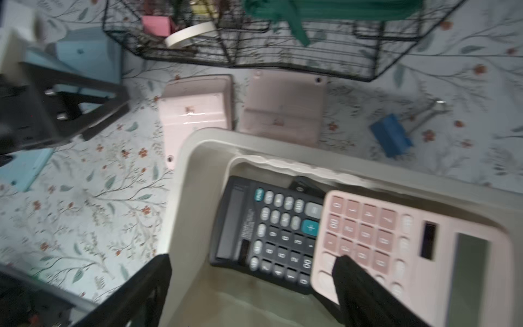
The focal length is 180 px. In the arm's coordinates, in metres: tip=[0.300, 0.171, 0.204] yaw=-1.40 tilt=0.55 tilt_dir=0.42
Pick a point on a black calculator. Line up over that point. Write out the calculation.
Black calculator: at (267, 217)
Spot straight below the gripper: (271, 207)
Error right in the picture: about -0.005 m
Error up in the picture: about -0.011 m
Picture right, in the arm's axes = (cos(yaw), sin(yaw)) = (cos(-1.40), sin(-1.40)) = (0.170, -0.985)
Picture up, in the arm's axes = (-sin(yaw), cos(yaw)) = (0.985, 0.170)
Move = error right * picture right + error up * picture up = -0.005 * (0.170, -0.985) + (-0.011) * (0.985, 0.170) = (-0.012, 0.003) m
Target = tip + move = (0.300, 0.171) + (-0.012, 0.003) = (0.288, 0.174) m
Length of the move = sqrt((-0.012)^2 + 0.003^2) = 0.012 m
Lined up before the move (within 0.02 m)? 0.012 < 0.02, so yes
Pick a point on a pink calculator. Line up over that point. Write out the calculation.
Pink calculator: at (440, 260)
Spot straight below the gripper: (271, 207)
Error right in the picture: about 0.160 m
Error up in the picture: about -0.031 m
Picture right, in the arm's axes = (cos(yaw), sin(yaw)) = (cos(-1.40), sin(-1.40)) = (0.170, -0.985)
Picture up, in the arm's axes = (-sin(yaw), cos(yaw)) = (0.985, 0.170)
Move = error right * picture right + error up * picture up = 0.160 * (0.170, -0.985) + (-0.031) * (0.985, 0.170) = (-0.003, -0.163) m
Target = tip + move = (0.300, 0.171) + (-0.003, -0.163) = (0.297, 0.008) m
Length of the move = sqrt((-0.003)^2 + (-0.163)^2) = 0.163 m
Lined up before the move (within 0.02 m)? 0.163 >= 0.02, so no
